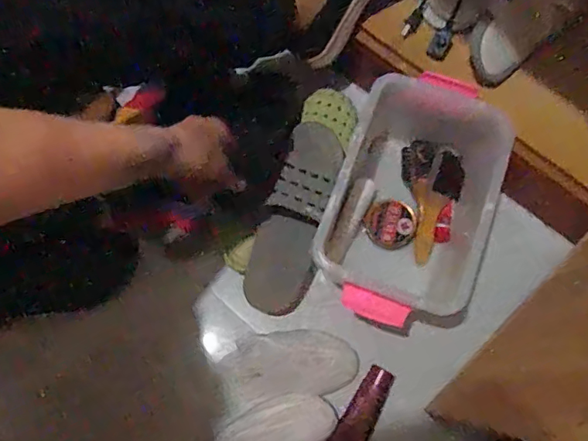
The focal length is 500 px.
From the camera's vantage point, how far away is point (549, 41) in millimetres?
617

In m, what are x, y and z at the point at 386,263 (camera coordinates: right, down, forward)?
(0.129, 0.060, 0.705)

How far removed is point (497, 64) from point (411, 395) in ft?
1.420

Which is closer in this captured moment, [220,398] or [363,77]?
[220,398]

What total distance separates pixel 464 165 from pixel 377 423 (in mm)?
351

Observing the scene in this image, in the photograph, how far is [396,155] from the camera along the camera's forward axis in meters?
0.695

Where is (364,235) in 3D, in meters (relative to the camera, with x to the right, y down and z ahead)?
(0.100, 0.021, 0.714)

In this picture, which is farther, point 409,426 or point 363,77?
point 363,77

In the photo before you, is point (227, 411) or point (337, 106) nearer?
point (227, 411)

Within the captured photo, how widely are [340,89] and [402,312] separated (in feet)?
1.020

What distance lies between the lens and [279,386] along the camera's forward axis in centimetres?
62.6

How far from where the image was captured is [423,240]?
2.275ft

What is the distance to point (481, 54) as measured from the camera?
0.648m

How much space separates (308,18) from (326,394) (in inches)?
18.62

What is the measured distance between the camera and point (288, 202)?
0.631 m

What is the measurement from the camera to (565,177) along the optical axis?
2.048 feet

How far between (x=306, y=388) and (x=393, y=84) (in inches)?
16.11

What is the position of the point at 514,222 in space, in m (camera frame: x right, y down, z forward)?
(0.305, 0.003, 0.700)

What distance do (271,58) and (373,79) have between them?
0.453ft

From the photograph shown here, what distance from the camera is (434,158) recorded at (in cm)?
68.3

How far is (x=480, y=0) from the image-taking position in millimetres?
624
